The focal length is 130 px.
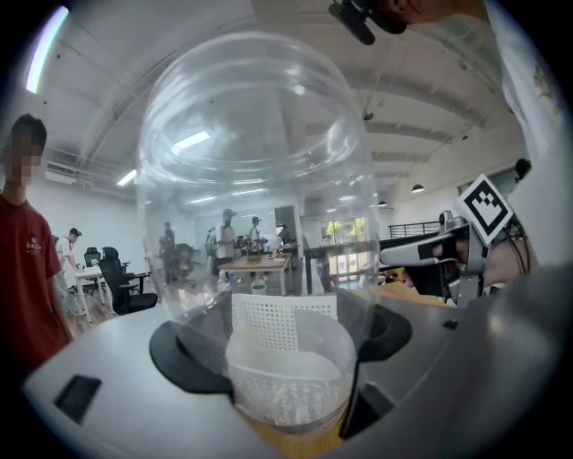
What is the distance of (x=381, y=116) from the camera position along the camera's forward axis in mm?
2341

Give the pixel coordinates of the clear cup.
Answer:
[254, 178]

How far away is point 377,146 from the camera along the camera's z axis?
11.275 ft
